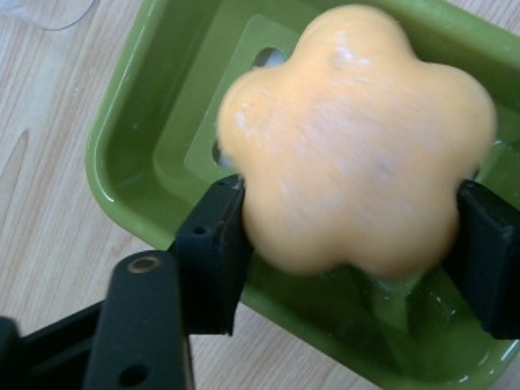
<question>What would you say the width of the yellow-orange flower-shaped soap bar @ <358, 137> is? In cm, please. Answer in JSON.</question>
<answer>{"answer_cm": 6.1}</answer>
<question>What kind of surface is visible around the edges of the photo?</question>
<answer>It is a light surface with a wood-grain look.</answer>
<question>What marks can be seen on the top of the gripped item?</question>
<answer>It has pale, whitish streaks and smudges.</answer>
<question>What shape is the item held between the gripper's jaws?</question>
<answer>It is shaped like a flower with five rounded lobes.</answer>
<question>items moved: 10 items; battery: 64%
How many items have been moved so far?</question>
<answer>10 items</answer>
